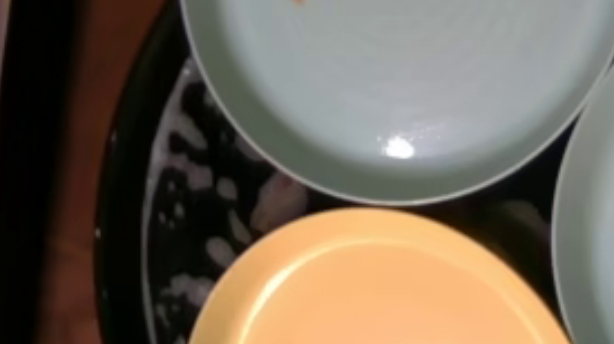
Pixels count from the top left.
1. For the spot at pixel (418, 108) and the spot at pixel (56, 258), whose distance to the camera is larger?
spot at pixel (56, 258)
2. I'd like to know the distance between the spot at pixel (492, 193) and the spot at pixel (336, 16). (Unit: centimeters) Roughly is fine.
10
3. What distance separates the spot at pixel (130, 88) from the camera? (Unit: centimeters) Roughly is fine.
35
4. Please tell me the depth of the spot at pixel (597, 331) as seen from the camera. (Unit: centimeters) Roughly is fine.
25
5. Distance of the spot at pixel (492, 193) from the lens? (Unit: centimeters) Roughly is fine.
28
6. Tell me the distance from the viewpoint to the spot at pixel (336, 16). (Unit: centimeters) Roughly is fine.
30
